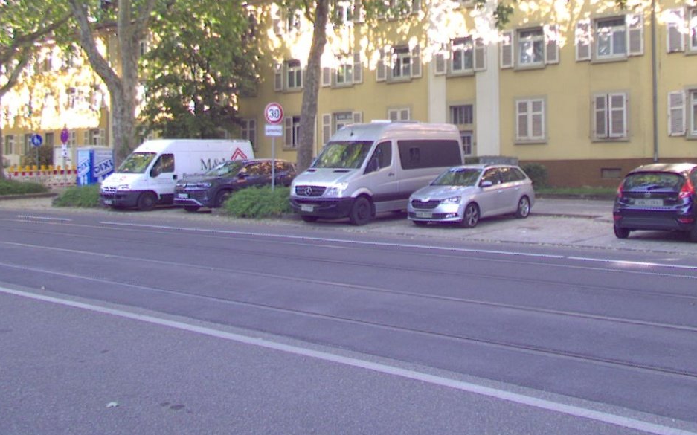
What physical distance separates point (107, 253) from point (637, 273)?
8.22 meters

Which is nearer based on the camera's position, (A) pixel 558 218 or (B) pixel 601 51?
(A) pixel 558 218

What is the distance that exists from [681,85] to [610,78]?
8.73 feet

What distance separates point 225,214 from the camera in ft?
70.9

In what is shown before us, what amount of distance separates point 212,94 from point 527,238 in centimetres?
2597

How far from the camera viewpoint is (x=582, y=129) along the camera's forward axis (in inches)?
1113

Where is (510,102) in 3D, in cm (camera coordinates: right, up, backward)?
(675, 464, -3022)

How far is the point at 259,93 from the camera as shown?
4014 cm

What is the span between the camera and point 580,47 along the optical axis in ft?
91.8

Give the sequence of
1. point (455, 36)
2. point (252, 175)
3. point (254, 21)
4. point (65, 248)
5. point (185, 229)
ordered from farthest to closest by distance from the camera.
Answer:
point (254, 21), point (455, 36), point (252, 175), point (185, 229), point (65, 248)

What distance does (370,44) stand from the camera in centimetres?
3492

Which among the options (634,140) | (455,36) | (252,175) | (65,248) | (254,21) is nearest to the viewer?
(65,248)

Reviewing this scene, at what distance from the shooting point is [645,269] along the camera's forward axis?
32.1 feet

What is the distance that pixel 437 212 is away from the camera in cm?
1718

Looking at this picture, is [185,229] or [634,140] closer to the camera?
[185,229]

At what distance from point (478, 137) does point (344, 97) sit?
8.02m

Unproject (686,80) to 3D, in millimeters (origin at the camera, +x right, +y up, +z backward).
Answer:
(12031, 4724, -25605)

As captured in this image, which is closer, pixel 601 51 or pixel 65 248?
pixel 65 248

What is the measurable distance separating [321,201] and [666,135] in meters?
14.8

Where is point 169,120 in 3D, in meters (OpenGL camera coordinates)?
(-9.26, 4.90, -38.61)

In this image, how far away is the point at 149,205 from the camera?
24770mm

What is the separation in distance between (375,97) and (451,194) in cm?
1818

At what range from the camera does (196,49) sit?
3772 centimetres
